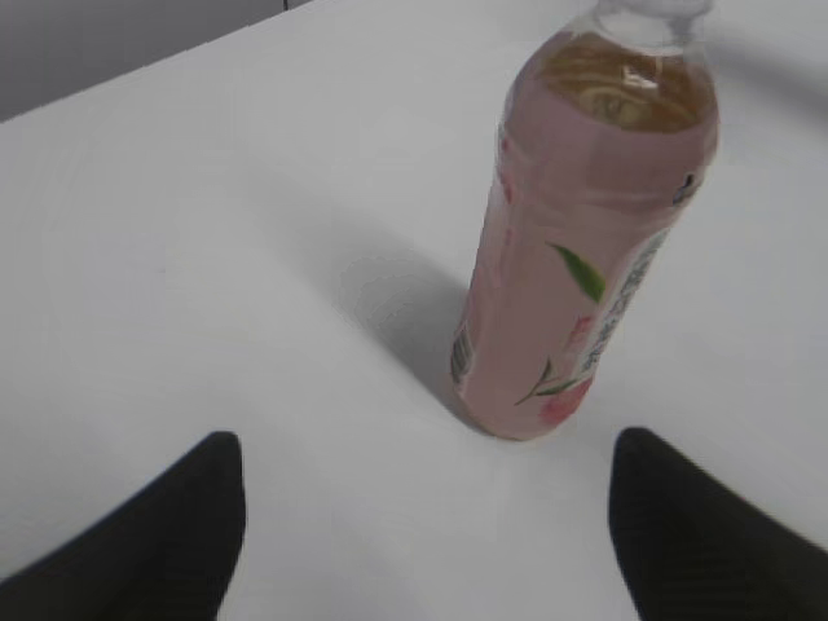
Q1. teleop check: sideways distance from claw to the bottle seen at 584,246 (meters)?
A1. Lining my fingers up with the bottle seen at 584,246 takes a sideways move of 0.049 meters right.

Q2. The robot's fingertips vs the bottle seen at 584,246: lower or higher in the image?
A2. The robot's fingertips are lower in the image.

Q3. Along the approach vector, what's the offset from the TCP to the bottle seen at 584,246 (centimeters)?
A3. Along the tool axis, the bottle seen at 584,246 sits beyond the tool tip by 8.7 centimeters.

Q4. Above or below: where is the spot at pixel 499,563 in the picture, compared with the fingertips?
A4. In the picture, the spot at pixel 499,563 is below the fingertips.

